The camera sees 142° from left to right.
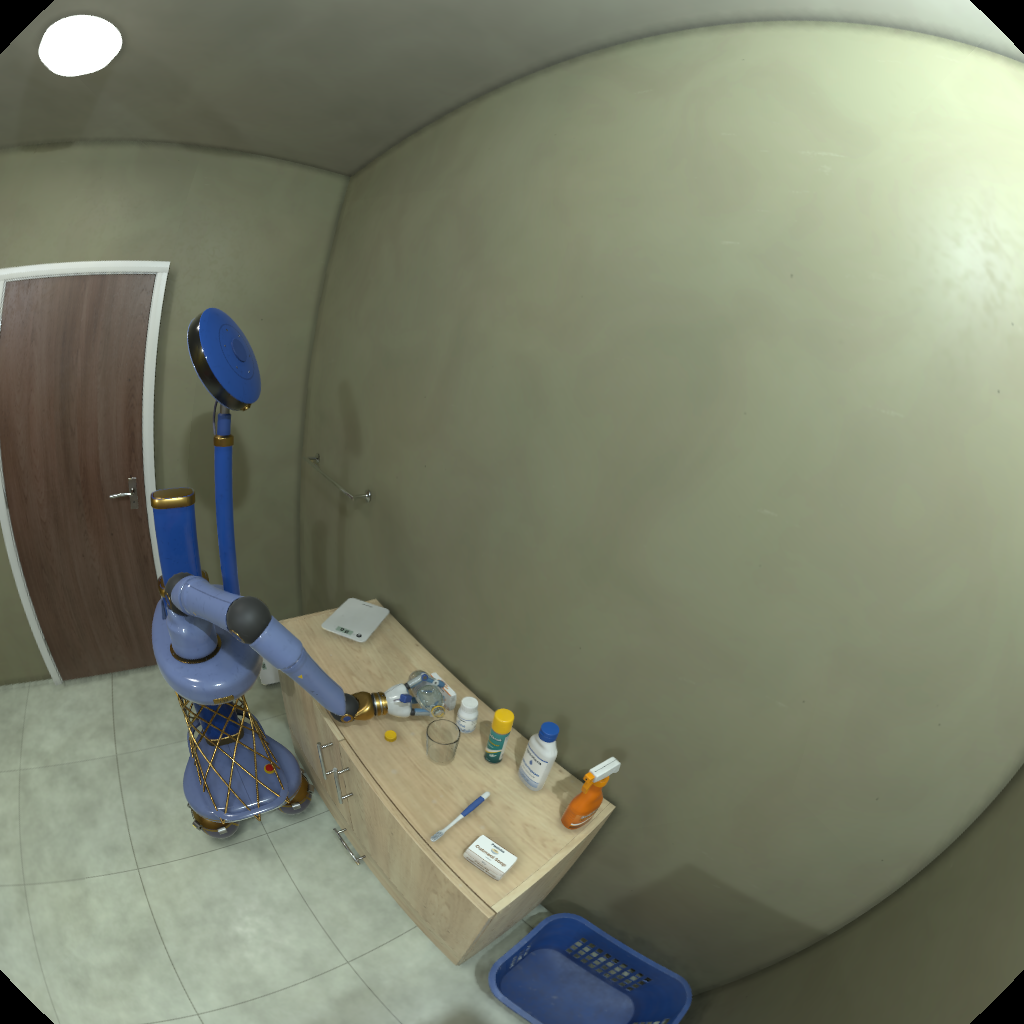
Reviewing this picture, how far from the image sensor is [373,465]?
140.4 centimetres

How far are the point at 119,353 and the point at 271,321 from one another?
764 mm

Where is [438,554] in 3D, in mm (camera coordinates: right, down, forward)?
(-211, 122, 1171)

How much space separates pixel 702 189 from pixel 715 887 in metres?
1.480

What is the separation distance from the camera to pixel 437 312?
1.080 m

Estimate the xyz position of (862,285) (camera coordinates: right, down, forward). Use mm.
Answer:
(525, -339, 394)

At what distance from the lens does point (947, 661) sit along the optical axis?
1.124 feet

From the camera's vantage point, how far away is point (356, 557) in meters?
1.584

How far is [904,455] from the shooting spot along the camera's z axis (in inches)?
15.62

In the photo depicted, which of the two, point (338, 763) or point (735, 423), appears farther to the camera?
point (338, 763)

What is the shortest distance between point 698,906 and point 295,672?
113.5 cm

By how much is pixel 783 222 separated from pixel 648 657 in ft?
2.699

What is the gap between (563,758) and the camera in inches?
35.73

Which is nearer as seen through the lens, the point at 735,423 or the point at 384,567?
the point at 735,423

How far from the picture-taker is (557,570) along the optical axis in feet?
2.863

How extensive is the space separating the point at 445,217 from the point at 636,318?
772 mm

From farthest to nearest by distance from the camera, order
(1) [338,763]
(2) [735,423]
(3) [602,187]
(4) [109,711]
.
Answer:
(4) [109,711] → (1) [338,763] → (3) [602,187] → (2) [735,423]

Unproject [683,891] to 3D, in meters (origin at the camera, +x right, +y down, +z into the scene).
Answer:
(0.430, 0.950, 0.661)

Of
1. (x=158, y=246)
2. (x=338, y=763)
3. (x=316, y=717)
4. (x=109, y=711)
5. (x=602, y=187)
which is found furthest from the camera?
(x=109, y=711)

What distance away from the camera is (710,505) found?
63.0 centimetres

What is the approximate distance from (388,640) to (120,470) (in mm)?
1490

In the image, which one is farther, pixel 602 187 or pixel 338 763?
pixel 338 763

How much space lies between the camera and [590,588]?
81.7cm
